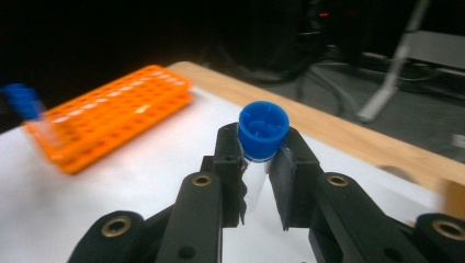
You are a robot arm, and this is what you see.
Guess the length of the orange rack. Use inches. Roughly is fine.

9 inches

What's the depth to the blue cap at [263, 119] (inches)? Roughly is fine.

4 inches

Camera distance of the orange rack (inches)? Roughly is fine.

14 inches

